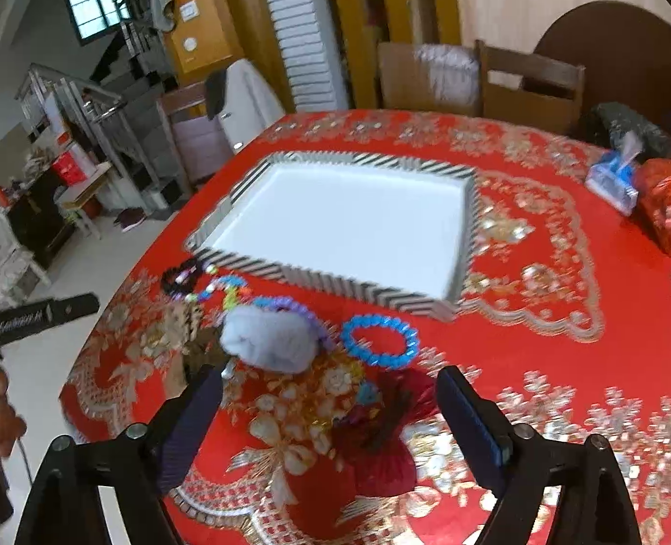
> Length of the straight line joining pixel (192, 326) and pixel (271, 431)? Measure in centimetres.
14.7 cm
> camera to pixel (86, 300) distance pls
Measure in centimetres.
17.8 cm
> Distance between pixel (442, 237) and pixel (276, 328) please
Measure in centimetres.
21.8 cm
